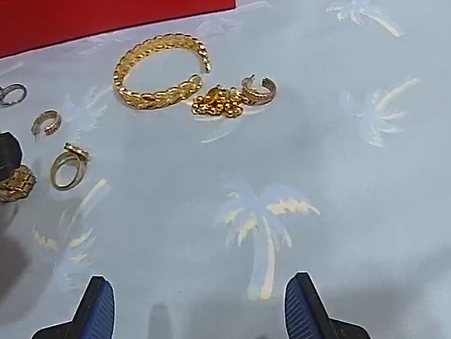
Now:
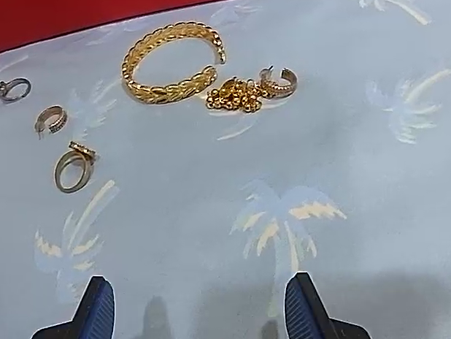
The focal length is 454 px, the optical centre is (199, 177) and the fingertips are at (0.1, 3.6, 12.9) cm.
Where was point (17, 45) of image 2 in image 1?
[12, 53]
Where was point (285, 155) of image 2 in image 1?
[264, 157]
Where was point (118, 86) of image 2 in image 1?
[110, 93]
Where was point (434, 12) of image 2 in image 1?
[407, 25]
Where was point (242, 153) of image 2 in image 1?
[224, 155]
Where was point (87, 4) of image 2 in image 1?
[80, 15]
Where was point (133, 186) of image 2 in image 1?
[124, 185]
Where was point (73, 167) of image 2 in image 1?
[67, 167]
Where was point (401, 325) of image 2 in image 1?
[370, 310]
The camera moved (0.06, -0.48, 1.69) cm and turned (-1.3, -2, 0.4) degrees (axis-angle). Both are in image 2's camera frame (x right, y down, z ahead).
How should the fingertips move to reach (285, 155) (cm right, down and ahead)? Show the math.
Match in image 1: (264, 157)
Lens distortion: small
Corrected for the turn = (264, 157) rotated by (1.3, 2, -0.4) degrees = (280, 146)
Parallax in y = 146 - 155 = -9 px, too small to triangulate
Depth ≈ 18.9 cm
Right of the camera = (x - centre x) · depth / focal length = (285 - 199) · 18.9 / 454 = 3.6 cm
Down from the camera = (y - centre y) · depth / focal length = (155 - 177) · 18.9 / 454 = -0.9 cm
Offset = (right, down, depth) - fingertips = (3.6, -0.9, 18.9) - (0.1, 3.6, 12.9) = (3.5, -4.5, 6.0) cm
Is that point where the fingertips would close? no
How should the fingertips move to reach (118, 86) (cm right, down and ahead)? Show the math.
Match in image 1: (110, 93)
Lens distortion: small
Corrected for the turn = (110, 93) rotated by (1.3, 2, -0.4) degrees = (125, 83)
Parallax in x = 125 - 118 = 7 px, too small to triangulate
Depth ≈ 24.6 cm
Right of the camera ≈ -4.5 cm
Down from the camera ≈ -5.1 cm
Offset = (right, down, depth) - fingertips = (-4.5, -5.1, 24.6) - (0.1, 3.6, 12.9) = (-4.6, -8.7, 11.7) cm
Is that point where the fingertips would close? no
